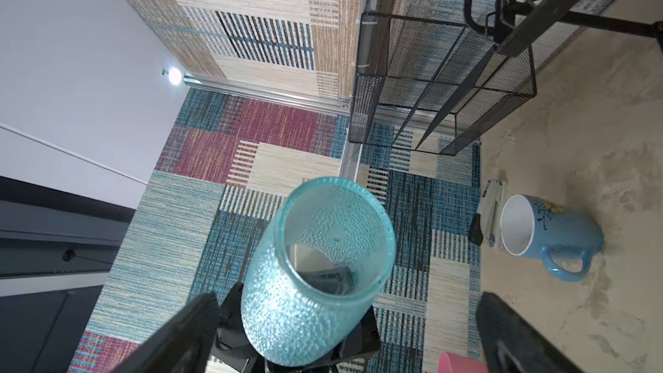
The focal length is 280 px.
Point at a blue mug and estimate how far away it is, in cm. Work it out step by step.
Location: (545, 232)
Endpoints: (536, 258), (563, 208)
Span in the image = √((563 − 536)² + (258 − 208)²) = 57 px
Physical span ≈ 7.6 cm
Depth = focal length × physical span / span in the image = 280 × 7.6 / 57 = 37.3 cm
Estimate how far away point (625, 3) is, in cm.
40.8
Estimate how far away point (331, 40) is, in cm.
64.5
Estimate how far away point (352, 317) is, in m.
0.139
